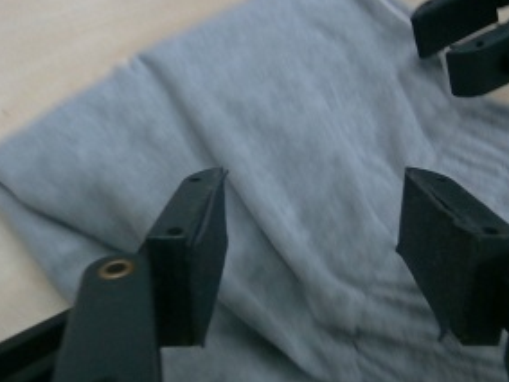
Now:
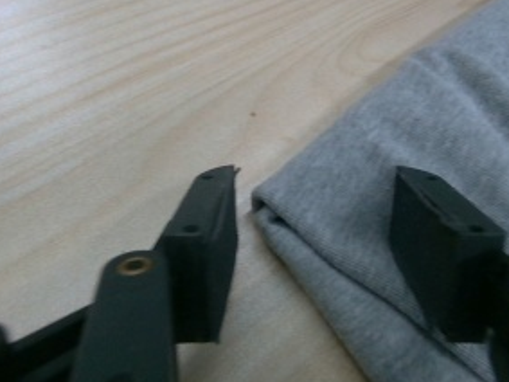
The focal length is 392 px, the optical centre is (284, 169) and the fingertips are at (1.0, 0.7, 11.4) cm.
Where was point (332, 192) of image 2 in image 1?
[47, 163]
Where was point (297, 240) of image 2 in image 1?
[8, 195]
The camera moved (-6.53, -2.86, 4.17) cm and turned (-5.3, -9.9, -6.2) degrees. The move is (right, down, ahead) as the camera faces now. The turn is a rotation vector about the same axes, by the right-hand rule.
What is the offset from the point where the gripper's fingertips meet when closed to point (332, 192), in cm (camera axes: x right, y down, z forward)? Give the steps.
In image 1: (47, 163)
Lens distortion: small
Corrected for the turn = (47, 163) rotated by (5.3, 9.9, 6.2) degrees = (134, 108)
Disparity in x = 134 - 332 = -198 px
Pixels from centre = 134 - 284 = -150 px
Depth = (focal length × move right - pixels from centre × move ahead) / disparity = (392 × (-6.53) - (-150) × 4.17) / (-198) = (-2559.76 - (-625.5)) / (-198) = -1934.26 / (-198) = 9.8 cm
Right of the camera = (x - centre x) × depth / focal length = (332 - 284) × 9.8 / 392 = 1.2 cm
Down from the camera = (y - centre y) × depth / focal length = (192 - 169) × 9.8 / 392 = 0.6 cm
Offset = (right, down, depth) - fingertips = (1.2, 0.6, 9.8) - (1.0, 0.7, 11.4) = (0.2, -0.1, -1.6) cm
Between the fingers? yes
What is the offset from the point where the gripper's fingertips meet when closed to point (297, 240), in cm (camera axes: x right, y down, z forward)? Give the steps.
In image 1: (8, 195)
Lens distortion: small
Corrected for the turn = (8, 195) rotated by (5.3, 9.9, 6.2) degrees = (100, 134)
Disparity in x = 100 - 297 = -197 px
Pixels from centre = 100 - 284 = -184 px
Depth = (focal length × move right - pixels from centre × move ahead) / disparity = (392 × (-6.53) - (-184) × 4.17) / (-197) = (-2559.76 - (-767.28)) / (-197) = -1792.48 / (-197) = 9.1 cm
Right of the camera = (x - centre x) × depth / focal length = (297 - 284) × 9.1 / 392 = 0.3 cm
Down from the camera = (y - centre y) × depth / focal length = (240 - 169) × 9.1 / 392 = 1.6 cm
Offset = (right, down, depth) - fingertips = (0.3, 1.6, 9.1) - (1.0, 0.7, 11.4) = (-0.7, 0.9, -2.3) cm
Between the fingers? yes
